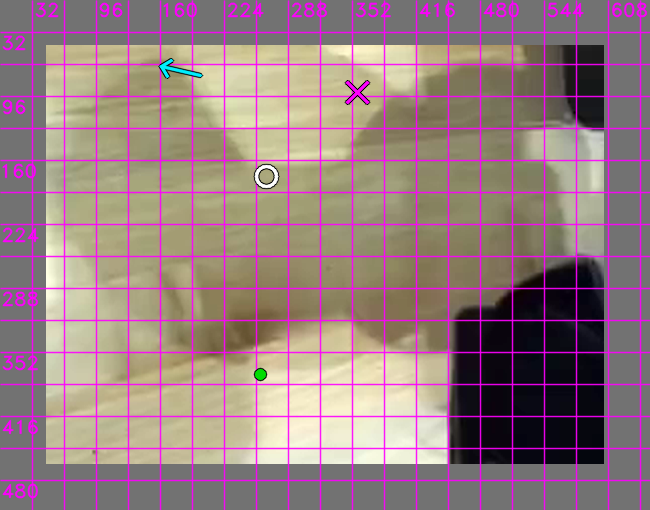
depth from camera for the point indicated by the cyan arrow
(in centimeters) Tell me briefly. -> Maybe 33.4 cm.
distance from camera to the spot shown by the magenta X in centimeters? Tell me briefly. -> 37.1 cm, roughly.
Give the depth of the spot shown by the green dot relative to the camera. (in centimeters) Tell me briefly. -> 37.8 cm from the camera.
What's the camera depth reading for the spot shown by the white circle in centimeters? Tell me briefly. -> 36.1 cm from the camera.
